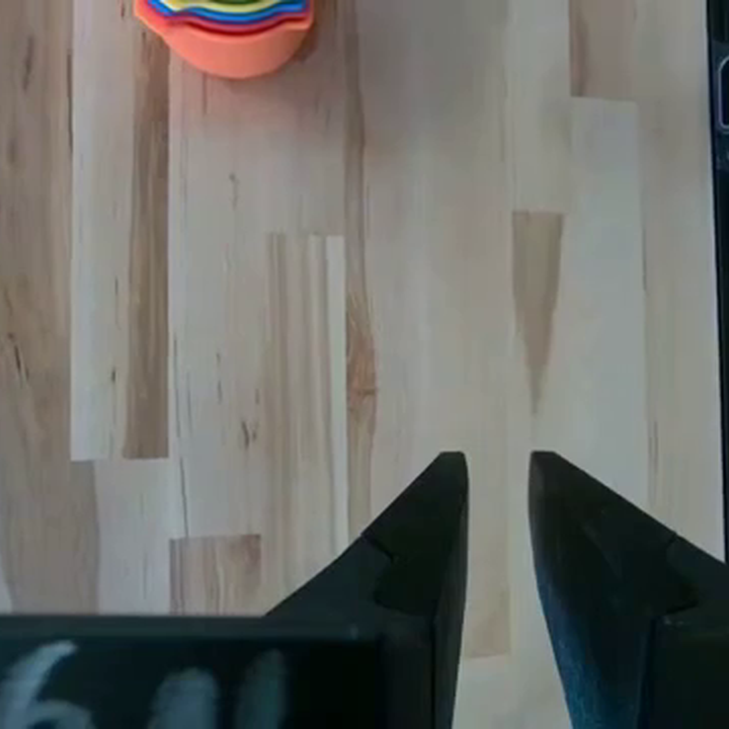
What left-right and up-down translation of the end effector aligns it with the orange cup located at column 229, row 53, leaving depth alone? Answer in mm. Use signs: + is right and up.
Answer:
(-111, 91)
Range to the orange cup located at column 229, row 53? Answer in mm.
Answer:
303
